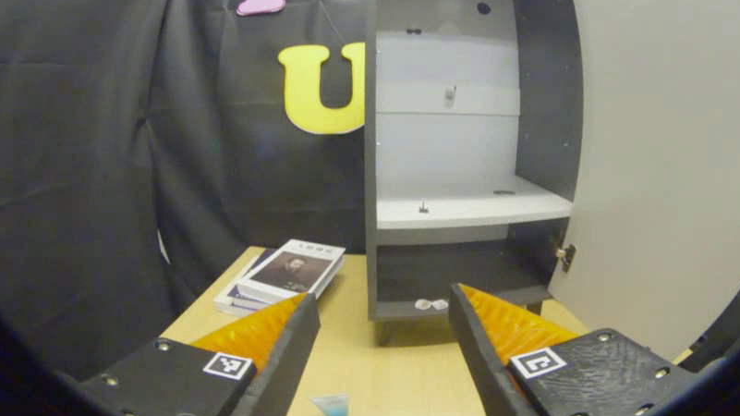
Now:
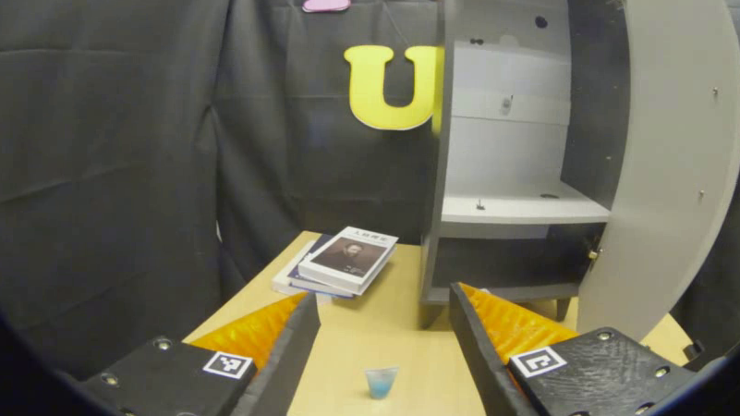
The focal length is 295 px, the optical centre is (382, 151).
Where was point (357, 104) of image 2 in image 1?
[292, 108]
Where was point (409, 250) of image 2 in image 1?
[358, 260]
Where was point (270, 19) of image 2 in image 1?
[204, 25]
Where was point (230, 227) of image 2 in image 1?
[175, 245]
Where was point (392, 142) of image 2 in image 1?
[331, 147]
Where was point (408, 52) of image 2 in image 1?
[345, 50]
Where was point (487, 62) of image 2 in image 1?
[426, 53]
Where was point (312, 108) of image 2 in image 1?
[247, 115]
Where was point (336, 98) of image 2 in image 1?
[271, 103]
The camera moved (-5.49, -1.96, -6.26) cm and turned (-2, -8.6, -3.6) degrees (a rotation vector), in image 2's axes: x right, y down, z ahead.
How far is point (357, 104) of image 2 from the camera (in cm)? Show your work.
Same point in image 1: (292, 108)
Lens distortion: too large to triangulate
Depth by eye: about 99.1 cm
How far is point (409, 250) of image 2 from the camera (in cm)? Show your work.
Same point in image 1: (358, 260)
Lens distortion: too large to triangulate
Depth by eye: about 96.8 cm
